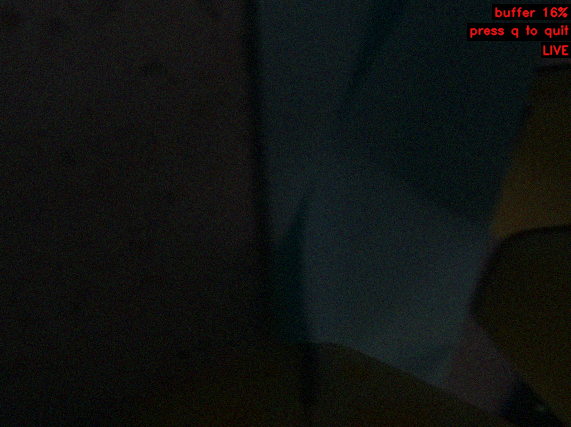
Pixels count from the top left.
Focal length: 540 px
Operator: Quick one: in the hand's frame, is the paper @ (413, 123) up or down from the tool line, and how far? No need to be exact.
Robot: You need 4 cm up.
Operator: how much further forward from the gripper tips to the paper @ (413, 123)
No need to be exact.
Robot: About 2 cm.
